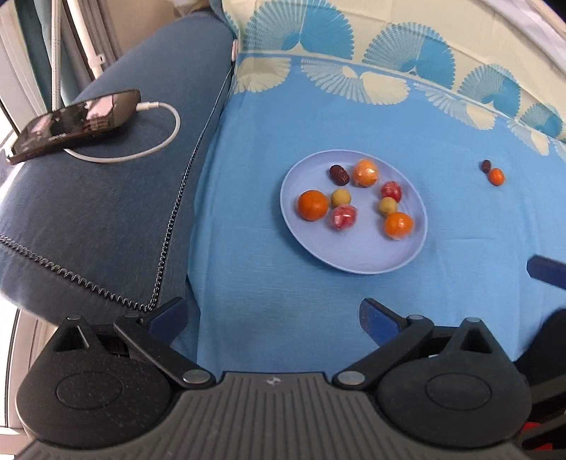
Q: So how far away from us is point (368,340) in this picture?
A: Its depth is about 26.1 centimetres.
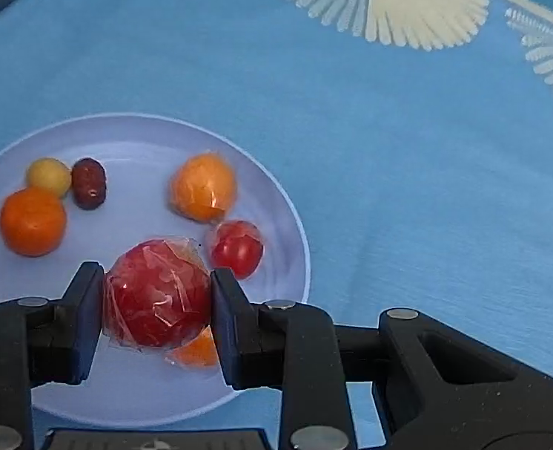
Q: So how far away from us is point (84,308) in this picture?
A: Its depth is about 11.2 centimetres.
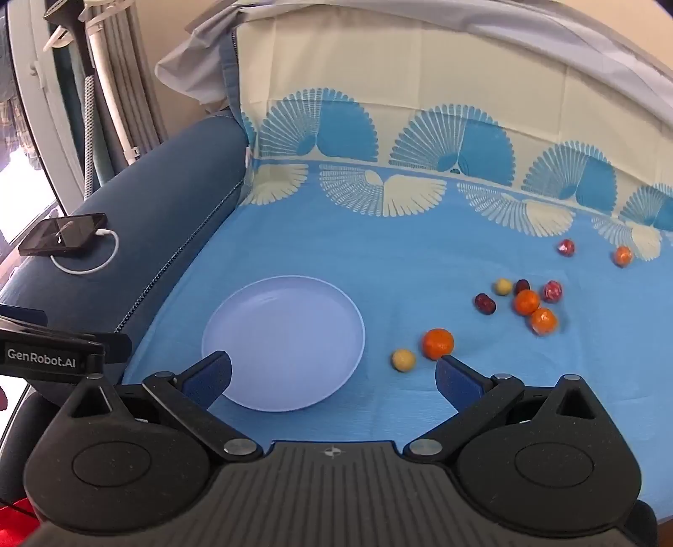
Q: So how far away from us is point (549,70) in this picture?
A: Its depth is about 42.4 centimetres.
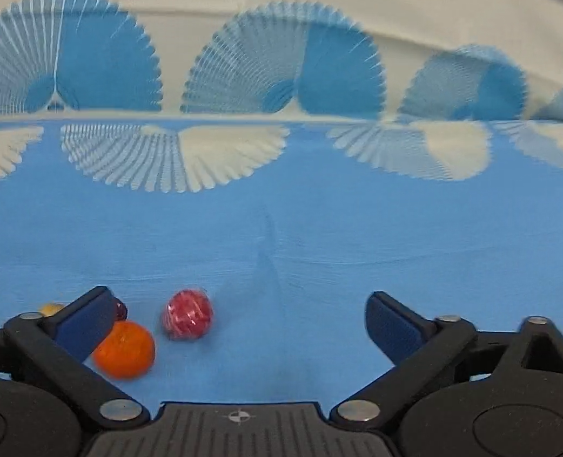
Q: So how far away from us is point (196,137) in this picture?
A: Its depth is about 44.9 centimetres.
